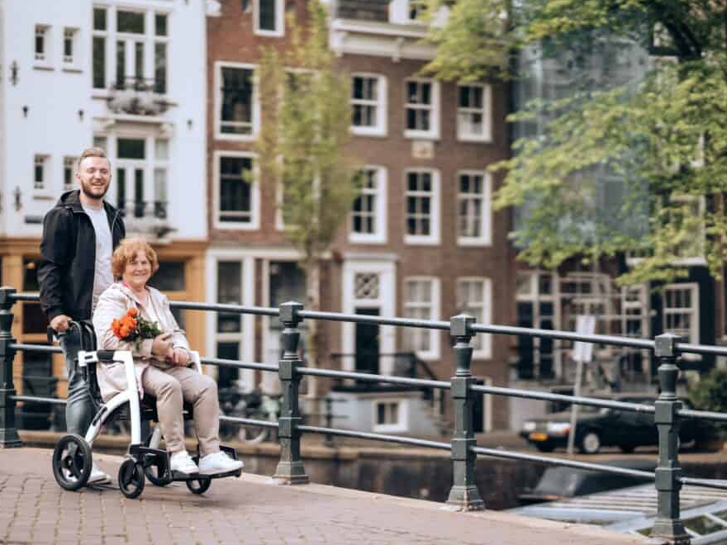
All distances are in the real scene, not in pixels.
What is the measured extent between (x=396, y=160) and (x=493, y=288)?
470 centimetres

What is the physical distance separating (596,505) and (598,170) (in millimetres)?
26616

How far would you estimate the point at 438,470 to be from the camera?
33.4 meters

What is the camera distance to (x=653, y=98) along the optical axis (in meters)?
33.2

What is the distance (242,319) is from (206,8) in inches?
302

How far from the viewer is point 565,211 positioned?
36.2m

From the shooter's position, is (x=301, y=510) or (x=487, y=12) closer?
(x=301, y=510)

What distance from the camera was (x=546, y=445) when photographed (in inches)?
1448

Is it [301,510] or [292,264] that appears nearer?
[301,510]

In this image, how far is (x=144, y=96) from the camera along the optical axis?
3823 cm

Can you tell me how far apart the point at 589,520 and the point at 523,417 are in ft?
91.7

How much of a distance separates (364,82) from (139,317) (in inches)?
1309

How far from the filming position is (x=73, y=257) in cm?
913

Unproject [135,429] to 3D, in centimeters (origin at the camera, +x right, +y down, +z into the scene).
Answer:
(-119, 82, 838)

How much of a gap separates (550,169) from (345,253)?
784cm

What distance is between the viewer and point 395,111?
4155cm

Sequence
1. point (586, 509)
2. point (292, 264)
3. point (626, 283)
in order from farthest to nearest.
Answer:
point (292, 264), point (626, 283), point (586, 509)

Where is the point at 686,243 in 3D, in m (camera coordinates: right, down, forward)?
(6.78, -0.62, 33.80)

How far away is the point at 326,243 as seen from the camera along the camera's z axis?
37462 millimetres

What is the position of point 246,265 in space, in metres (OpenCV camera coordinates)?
(-2.88, -0.17, 39.47)

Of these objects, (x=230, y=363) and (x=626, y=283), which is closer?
(x=230, y=363)

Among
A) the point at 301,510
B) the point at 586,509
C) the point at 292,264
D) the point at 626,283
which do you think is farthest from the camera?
the point at 292,264

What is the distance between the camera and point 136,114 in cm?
3816
